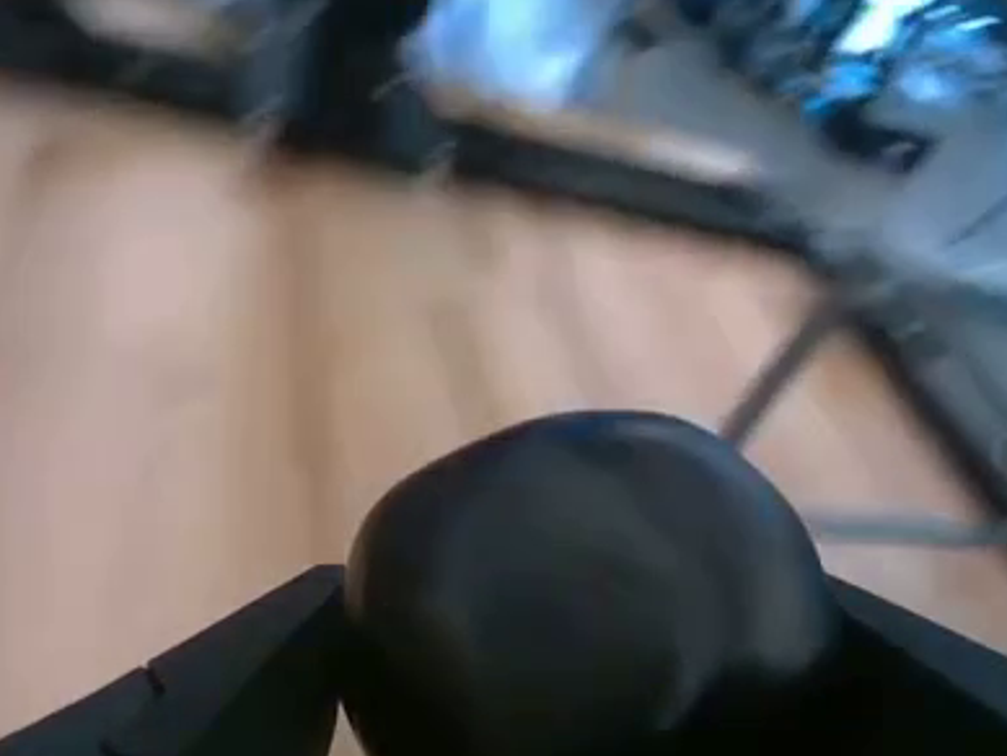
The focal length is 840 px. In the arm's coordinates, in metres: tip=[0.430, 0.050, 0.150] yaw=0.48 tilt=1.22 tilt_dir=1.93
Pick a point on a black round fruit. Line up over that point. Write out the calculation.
Black round fruit: at (583, 635)
Where the gripper would land: (584, 599)
Gap right in the picture ~ -0.009 m
Gap up in the picture ~ -0.021 m
Picture right, in the arm's axes = (cos(yaw), sin(yaw)) = (cos(0.48), sin(0.48)) = (0.887, 0.462)
Picture up, in the arm's axes = (-sin(yaw), cos(yaw)) = (-0.462, 0.887)
Move = gap right * picture right + gap up * picture up = -0.009 * (0.887, 0.462) + (-0.021) * (-0.462, 0.887) = (0.002, -0.023) m
New position = tip + move = (0.430, 0.050) + (0.002, -0.023) = (0.432, 0.027) m
Distance to move = sqrt(0.002**2 + (-0.023)**2) = 0.023 m
Already lined up (within 0.02 m)? 0.023 >= 0.02, so no
